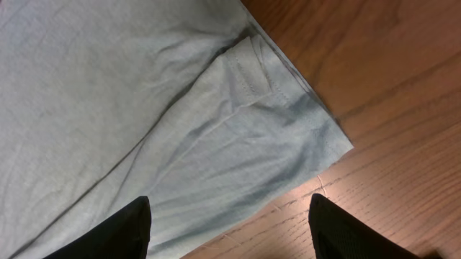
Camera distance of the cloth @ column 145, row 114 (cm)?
The depth is 22.0 cm.
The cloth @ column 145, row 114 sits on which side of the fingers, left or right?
Easy: left.
